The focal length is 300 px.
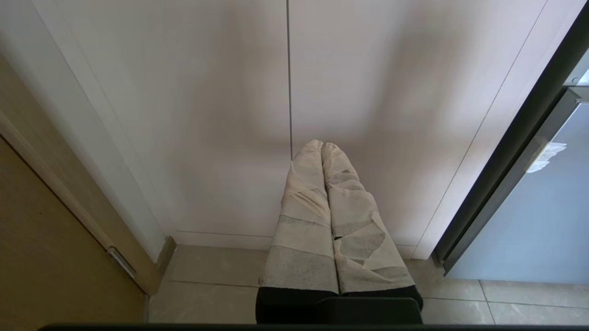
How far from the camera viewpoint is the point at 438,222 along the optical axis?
0.99 meters

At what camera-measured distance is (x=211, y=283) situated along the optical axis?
3.586ft

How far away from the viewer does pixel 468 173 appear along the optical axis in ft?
2.71

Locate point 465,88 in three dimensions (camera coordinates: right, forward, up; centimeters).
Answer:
(37.7, 65.2, 16.7)

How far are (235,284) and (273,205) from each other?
35.7 centimetres

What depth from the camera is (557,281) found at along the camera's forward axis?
104.7 cm

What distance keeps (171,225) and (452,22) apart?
100.9 centimetres

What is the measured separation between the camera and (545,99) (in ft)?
2.12

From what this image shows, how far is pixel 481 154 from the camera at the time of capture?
777mm

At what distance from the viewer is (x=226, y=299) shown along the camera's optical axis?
3.481ft

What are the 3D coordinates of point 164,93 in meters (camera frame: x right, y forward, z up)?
(-0.288, 0.701, 0.165)

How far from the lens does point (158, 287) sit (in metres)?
1.06

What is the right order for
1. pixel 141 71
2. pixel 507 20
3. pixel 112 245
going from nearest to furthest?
pixel 507 20
pixel 141 71
pixel 112 245

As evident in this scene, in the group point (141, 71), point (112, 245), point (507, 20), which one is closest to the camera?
point (507, 20)

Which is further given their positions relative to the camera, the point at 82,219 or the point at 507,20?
the point at 82,219

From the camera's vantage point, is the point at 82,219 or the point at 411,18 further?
the point at 82,219

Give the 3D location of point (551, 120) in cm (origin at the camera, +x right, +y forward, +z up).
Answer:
(54.8, 63.4, 9.4)

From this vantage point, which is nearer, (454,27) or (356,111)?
(454,27)

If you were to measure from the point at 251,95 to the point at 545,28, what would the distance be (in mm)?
581

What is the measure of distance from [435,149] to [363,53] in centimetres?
33.0

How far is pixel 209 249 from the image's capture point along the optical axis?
1.18m

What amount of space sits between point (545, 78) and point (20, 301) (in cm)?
108.3

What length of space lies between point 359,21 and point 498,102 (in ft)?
1.22
